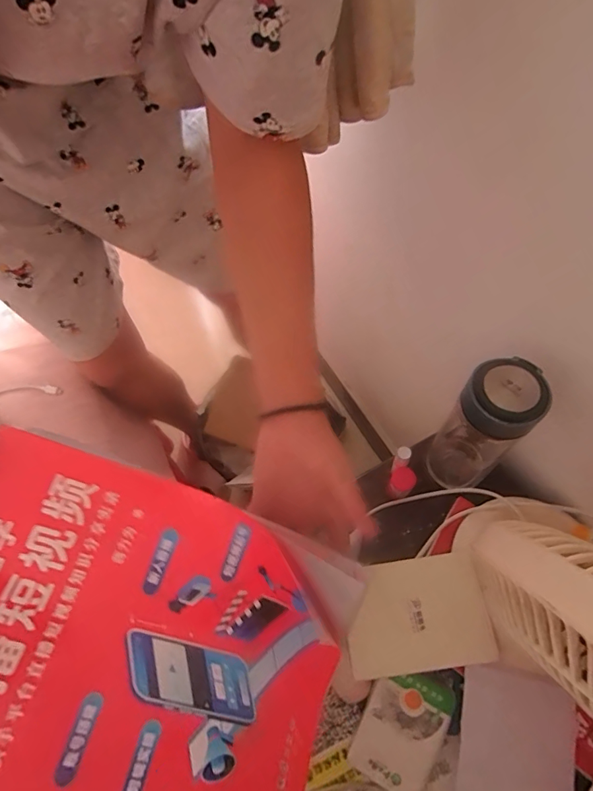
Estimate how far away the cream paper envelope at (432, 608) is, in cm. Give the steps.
Edges: (347, 640), (491, 620)
True size: about 15.2 cm
Size in the image = sqrt((491 - 347)^2 + (640 - 620)^2) = 145 px
Focal length: about 430 px
Depth = focal length * true size / size in the image = 430 * 15.2 / 145 = 45.1 cm
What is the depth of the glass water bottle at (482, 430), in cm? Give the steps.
Edges: (430, 474), (537, 367)
True size: about 17.0 cm
Size in the image = sqrt((537 - 430)^2 + (474 - 367)^2) = 151 px
Depth = focal length * true size / size in the image = 430 * 17.0 / 151 = 48.4 cm
